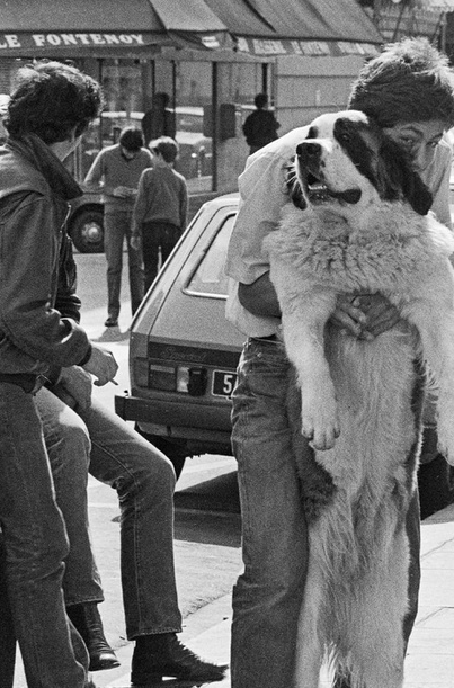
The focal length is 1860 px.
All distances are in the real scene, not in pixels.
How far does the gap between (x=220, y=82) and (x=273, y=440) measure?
33233 mm

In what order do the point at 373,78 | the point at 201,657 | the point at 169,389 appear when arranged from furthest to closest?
the point at 169,389, the point at 201,657, the point at 373,78

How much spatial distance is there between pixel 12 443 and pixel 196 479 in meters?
5.75

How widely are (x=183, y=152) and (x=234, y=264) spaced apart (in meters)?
30.8

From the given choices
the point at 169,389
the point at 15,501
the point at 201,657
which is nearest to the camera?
the point at 15,501

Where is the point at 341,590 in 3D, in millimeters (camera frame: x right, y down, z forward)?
(264, 567, 4264)

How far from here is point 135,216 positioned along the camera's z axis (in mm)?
18198

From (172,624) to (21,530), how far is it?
3.09ft

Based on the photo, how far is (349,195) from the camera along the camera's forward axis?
4048mm

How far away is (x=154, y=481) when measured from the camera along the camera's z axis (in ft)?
19.3

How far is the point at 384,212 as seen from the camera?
410 cm

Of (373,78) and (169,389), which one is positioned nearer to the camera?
(373,78)

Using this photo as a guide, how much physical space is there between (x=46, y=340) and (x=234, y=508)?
4.99 m

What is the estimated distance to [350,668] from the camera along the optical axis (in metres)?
4.32

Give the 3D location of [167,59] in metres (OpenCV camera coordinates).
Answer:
(-1.10, -5.23, 34.45)

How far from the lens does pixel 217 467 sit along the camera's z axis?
11.1 m

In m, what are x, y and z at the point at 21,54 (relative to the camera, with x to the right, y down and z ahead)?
(-3.38, -4.77, 30.95)

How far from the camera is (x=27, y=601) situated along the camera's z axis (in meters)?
5.06

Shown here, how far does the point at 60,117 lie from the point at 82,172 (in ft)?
90.2

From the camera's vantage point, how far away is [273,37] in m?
34.5

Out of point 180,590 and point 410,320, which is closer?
point 410,320

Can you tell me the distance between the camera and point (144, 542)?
589 centimetres

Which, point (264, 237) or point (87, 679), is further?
point (87, 679)
